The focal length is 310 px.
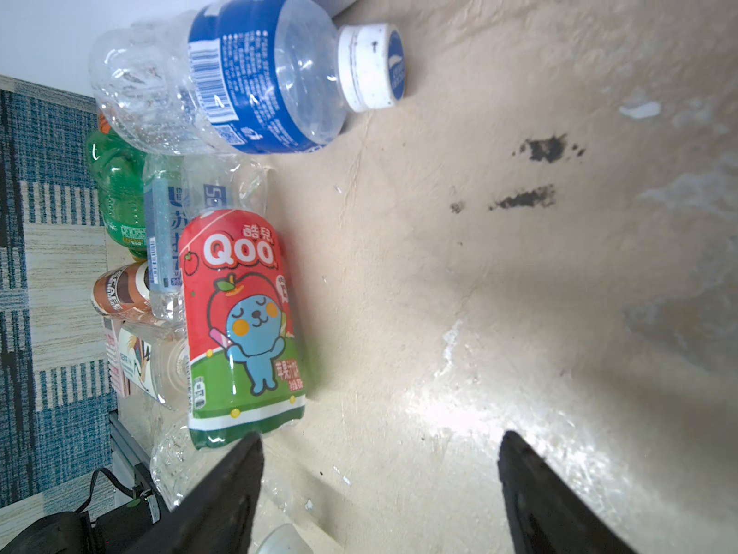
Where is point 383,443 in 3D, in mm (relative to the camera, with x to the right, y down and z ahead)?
(8, 87, 176)

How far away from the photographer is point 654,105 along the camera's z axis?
94 mm

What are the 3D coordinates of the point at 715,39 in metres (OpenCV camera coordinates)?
(0.100, -0.064, 0.085)

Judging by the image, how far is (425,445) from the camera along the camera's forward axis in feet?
0.516

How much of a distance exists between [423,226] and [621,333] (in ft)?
0.285

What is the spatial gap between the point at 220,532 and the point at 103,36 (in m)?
0.221

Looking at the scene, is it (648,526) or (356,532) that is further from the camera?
(356,532)

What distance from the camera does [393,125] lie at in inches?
6.27

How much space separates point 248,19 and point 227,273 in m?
0.113

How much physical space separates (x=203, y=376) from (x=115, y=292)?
23.6cm

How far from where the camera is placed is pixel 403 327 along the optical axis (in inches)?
6.38

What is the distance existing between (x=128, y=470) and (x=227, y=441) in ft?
2.000

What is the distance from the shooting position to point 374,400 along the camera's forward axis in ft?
0.584

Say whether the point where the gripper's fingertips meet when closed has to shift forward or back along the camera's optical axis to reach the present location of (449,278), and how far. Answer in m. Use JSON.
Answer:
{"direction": "forward", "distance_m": 0.048}

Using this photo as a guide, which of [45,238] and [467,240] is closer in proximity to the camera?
[467,240]

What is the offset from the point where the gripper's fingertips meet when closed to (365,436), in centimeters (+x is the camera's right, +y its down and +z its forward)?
(-0.5, 3.8, 9.1)

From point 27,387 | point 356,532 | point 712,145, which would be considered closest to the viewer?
point 712,145

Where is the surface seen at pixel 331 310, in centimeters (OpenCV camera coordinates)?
(-2.3, 1.9, 19.8)

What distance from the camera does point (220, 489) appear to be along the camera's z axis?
2.90 inches

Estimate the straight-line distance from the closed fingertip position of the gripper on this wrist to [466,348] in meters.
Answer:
0.064

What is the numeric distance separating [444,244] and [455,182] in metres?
0.026

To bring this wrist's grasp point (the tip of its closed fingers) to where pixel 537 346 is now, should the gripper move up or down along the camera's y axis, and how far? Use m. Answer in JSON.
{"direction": "up", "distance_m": 0.024}

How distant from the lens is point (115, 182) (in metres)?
0.261

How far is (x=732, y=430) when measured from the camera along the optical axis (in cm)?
8.7

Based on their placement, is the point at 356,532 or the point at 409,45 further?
the point at 356,532

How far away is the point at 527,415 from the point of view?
0.124m

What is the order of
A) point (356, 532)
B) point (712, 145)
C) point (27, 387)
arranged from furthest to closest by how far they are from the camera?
point (27, 387), point (356, 532), point (712, 145)
